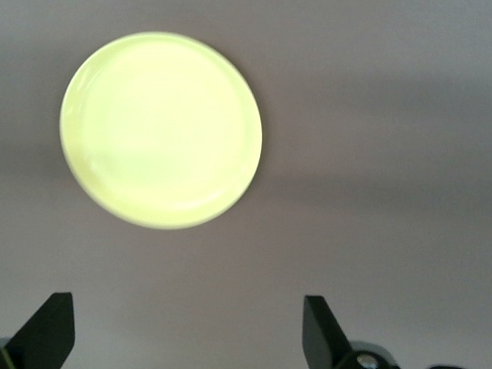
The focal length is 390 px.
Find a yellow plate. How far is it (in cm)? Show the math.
Location: (160, 120)
Opposite edges: (69, 84), (252, 176)
Apparent size = sqrt((252 - 69)**2 + (176 - 84)**2) = 205 px
Physical size ~ 18.6 cm
Depth = focal length * physical size / apparent size = 390 * 18.6 / 205 = 35.4 cm
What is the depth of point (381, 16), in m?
0.322
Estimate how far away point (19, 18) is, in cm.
34.0
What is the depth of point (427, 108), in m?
0.348
